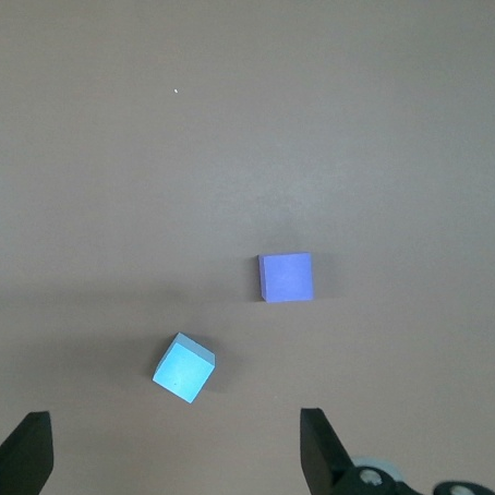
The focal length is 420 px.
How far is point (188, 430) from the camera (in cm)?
61.0
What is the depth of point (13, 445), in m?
0.124
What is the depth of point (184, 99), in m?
0.580
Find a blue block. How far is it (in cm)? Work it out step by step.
Pixel: (185, 365)
Edges: (165, 355), (205, 381)
Span in the image = sqrt((205 - 165)^2 + (381 - 355)^2) = 48 px
True span ≈ 6.2 cm
Distance from the camera = focal length * true span / span in the image = 420 * 6.2 / 48 = 54.2 cm
